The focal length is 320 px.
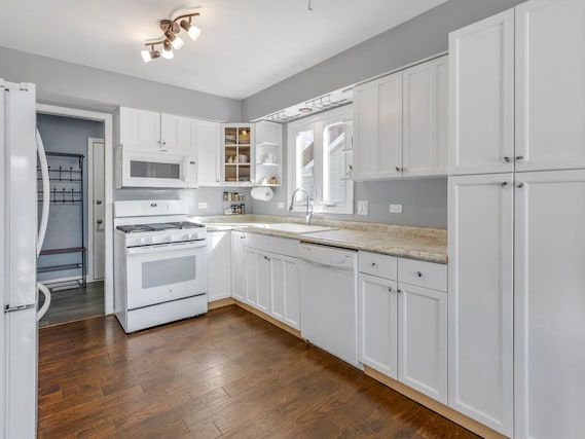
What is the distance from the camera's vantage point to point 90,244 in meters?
4.87

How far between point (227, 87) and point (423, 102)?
2508 millimetres

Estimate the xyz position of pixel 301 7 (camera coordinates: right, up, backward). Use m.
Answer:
(0.07, 1.48, -2.25)

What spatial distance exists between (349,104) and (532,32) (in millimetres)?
1921

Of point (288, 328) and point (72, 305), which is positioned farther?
point (72, 305)

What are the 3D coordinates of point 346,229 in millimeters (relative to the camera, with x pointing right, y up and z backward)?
(537, -102, -3160)

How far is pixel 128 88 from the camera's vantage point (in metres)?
3.49

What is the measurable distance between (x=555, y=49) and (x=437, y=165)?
2.87 ft

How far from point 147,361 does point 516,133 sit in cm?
284

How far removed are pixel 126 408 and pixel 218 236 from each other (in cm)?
198

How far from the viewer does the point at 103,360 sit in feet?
8.39

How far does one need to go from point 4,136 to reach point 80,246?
4026 mm

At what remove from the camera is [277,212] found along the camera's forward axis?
166 inches

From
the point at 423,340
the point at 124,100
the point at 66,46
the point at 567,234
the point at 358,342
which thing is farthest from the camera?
the point at 124,100

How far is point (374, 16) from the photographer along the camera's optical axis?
236cm

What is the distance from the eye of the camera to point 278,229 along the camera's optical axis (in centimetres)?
313

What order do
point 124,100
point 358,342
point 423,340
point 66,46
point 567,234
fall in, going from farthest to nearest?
point 124,100
point 66,46
point 358,342
point 423,340
point 567,234

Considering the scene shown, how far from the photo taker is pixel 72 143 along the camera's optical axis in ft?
15.4

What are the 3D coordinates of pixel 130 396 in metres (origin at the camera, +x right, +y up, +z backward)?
(-1.04, -1.13, -2.07)

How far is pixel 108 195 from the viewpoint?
357 cm

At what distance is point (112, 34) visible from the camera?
264cm

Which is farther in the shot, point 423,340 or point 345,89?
point 345,89

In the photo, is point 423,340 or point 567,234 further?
point 423,340
